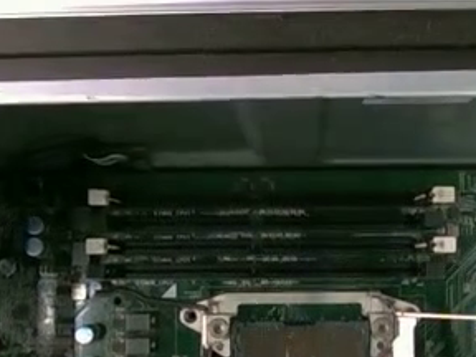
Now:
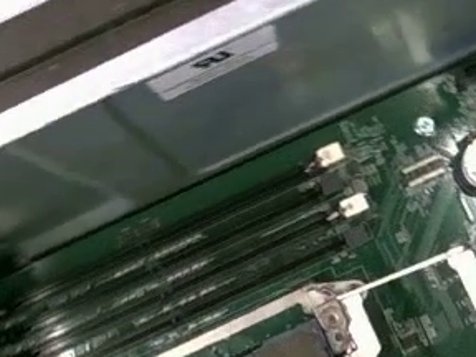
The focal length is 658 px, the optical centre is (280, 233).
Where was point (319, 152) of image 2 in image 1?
[435, 189]
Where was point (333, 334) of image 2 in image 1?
[376, 341]
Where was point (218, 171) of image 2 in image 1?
[342, 165]
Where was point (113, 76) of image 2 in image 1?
[374, 85]
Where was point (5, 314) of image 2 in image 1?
[119, 204]
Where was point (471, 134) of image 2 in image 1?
out of view
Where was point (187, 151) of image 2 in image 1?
[337, 142]
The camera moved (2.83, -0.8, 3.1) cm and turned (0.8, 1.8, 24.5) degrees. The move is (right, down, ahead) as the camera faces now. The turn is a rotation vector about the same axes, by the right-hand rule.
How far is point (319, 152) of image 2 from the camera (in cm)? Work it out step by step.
Match in image 1: (435, 189)
Lens distortion: small
With the camera's turn undone = (435, 189) rotated by (-0.8, -1.8, -24.5) degrees = (384, 143)
Disparity in x = 384 − 319 = 65 px
Pixels from centre = 384 − 280 = 104 px
Depth = (focal length × move right − pixels from centre × move ahead) / disparity = (658 × 2.83 − 104 × 3.1) / 65 = (1862.14 − 322.4) / 65 = 1539.74 / 65 = 23.7 cm
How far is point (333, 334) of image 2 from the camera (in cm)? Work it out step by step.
Match in image 1: (376, 341)
Lens distortion: small
With the camera's turn undone = (376, 341) rotated by (-0.8, -1.8, -24.5) degrees = (394, 305)
Disparity in x = 394 − 333 = 61 px
Pixels from centre = 394 − 280 = 114 px
Depth = (focal length × move right − pixels from centre × move ahead) / disparity = (658 × 2.83 − 114 × 3.1) / 61 = (1862.14 − 353.4) / 61 = 1508.74 / 61 = 24.7 cm
